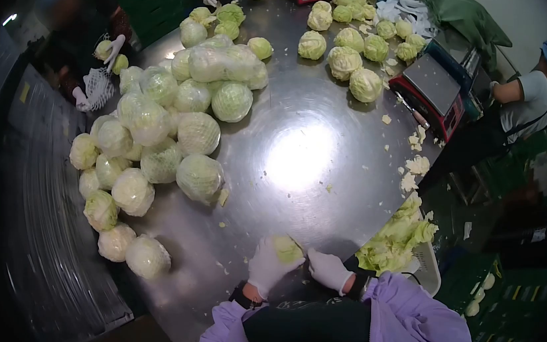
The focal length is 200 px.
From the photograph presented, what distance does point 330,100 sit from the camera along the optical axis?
648 mm

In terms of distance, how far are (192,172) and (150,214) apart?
29.0 centimetres

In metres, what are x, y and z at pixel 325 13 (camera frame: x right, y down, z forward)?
(0.221, -0.679, 0.670)

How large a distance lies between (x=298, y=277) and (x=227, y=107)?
1.674ft

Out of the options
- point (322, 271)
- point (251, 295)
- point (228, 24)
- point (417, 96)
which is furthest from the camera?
point (228, 24)

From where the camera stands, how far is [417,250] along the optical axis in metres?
0.780

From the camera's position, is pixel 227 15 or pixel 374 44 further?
pixel 227 15

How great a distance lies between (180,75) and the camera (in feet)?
1.797

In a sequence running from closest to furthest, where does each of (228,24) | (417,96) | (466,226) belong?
(417,96), (228,24), (466,226)

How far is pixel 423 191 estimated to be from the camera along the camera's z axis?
4.191ft

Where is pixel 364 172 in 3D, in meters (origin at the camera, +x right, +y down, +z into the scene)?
(0.274, 0.008, 0.577)

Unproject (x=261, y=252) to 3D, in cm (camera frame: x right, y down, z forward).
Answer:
(-2.8, 18.4, 43.7)

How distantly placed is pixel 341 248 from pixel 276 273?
8.60 inches

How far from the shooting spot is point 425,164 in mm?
562

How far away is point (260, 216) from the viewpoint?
560 mm

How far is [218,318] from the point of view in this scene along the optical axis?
1.120ft

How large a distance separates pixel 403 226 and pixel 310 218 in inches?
19.08

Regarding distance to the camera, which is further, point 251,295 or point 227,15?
point 227,15

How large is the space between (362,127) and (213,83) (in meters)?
0.494

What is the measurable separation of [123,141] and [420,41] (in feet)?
4.235

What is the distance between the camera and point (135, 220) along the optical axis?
1.935 feet

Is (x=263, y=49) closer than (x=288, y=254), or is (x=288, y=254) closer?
(x=288, y=254)

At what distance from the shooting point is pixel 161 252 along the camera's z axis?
1.522 ft
